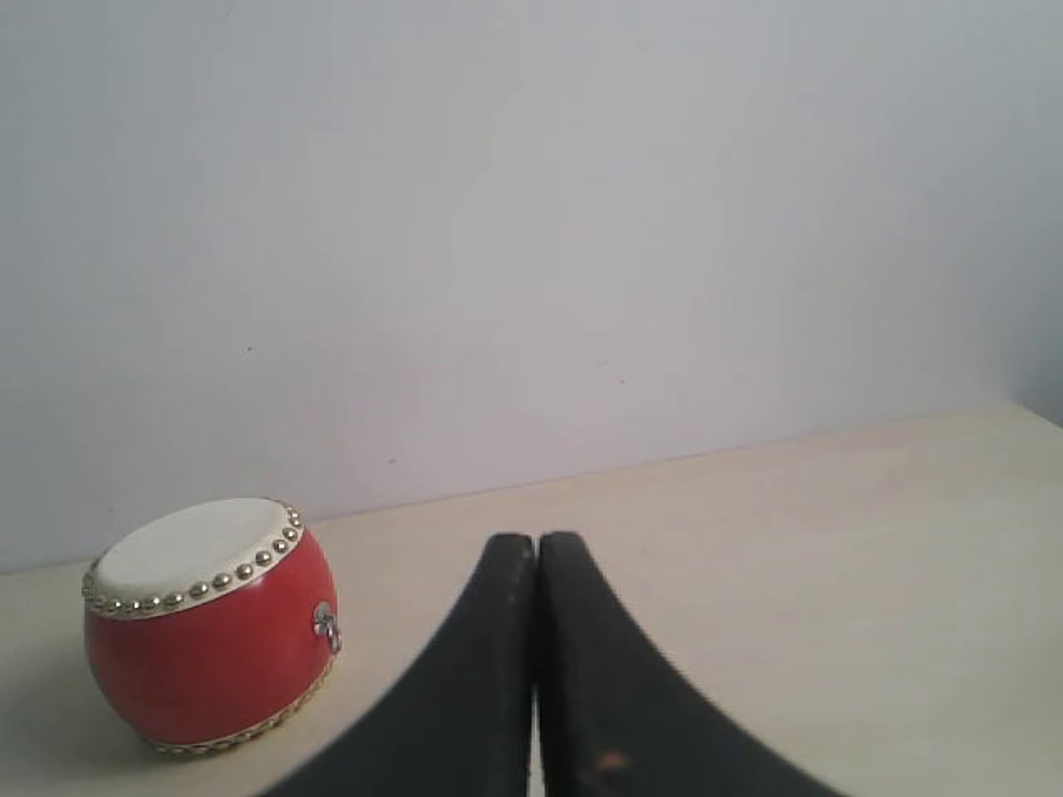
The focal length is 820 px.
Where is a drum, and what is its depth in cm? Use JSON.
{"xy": [211, 631], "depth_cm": 42.3}
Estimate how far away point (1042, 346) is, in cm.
66.9
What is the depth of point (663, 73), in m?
0.567
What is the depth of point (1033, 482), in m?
0.576
